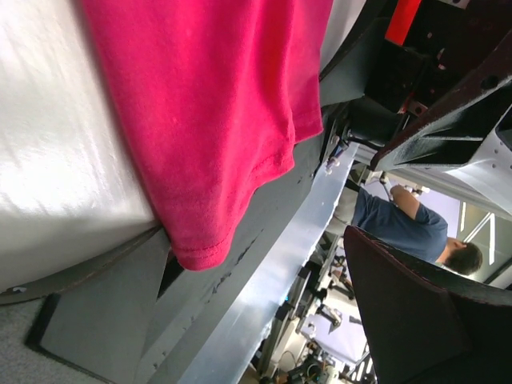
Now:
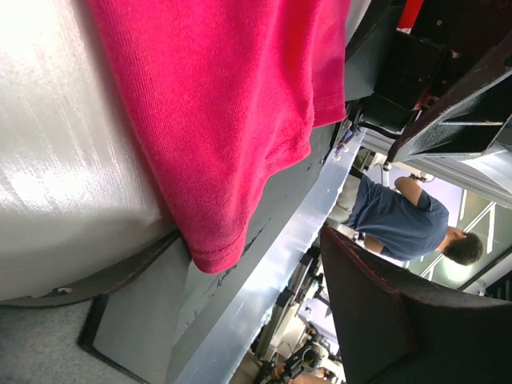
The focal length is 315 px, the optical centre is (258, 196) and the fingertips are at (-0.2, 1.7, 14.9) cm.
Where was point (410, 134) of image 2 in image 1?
[390, 147]
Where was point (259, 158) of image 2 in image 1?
[245, 172]
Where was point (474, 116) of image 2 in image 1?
[455, 131]
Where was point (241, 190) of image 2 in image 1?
[227, 200]
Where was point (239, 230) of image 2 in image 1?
[225, 234]
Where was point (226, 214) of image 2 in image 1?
[211, 219]
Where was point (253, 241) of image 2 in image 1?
[246, 250]
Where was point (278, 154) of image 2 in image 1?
[263, 167]
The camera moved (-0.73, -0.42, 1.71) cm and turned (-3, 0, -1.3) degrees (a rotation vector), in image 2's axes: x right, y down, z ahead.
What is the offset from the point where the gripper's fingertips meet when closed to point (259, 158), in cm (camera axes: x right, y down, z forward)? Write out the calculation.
In image 1: (245, 172)
Lens distortion: small, but the shift is too small to rely on once the turn is undone
Depth by eye: about 14.8 cm
Right of the camera = (x - centre x) * depth / focal length = (259 - 258) * 14.8 / 315 = 0.0 cm
Down from the camera = (y - centre y) * depth / focal length = (158 - 196) * 14.8 / 315 = -1.8 cm
Offset = (right, down, depth) - fingertips = (0.0, -1.8, 14.8) - (-0.2, 1.7, 14.9) = (0.2, -3.5, -0.1) cm
Is that point where the fingertips would close? no
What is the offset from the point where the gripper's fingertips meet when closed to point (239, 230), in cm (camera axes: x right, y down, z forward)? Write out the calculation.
In image 1: (225, 234)
Lens distortion: small, but the shift is too small to rely on once the turn is undone
Depth by eye: about 14.7 cm
Right of the camera = (x - centre x) * depth / focal length = (239 - 258) * 14.7 / 315 = -0.9 cm
Down from the camera = (y - centre y) * depth / focal length = (230 - 196) * 14.7 / 315 = 1.6 cm
Offset = (right, down, depth) - fingertips = (-0.9, 1.6, 14.7) - (-0.2, 1.7, 14.9) = (-0.7, -0.1, -0.2) cm
Is that point where the fingertips would close? yes
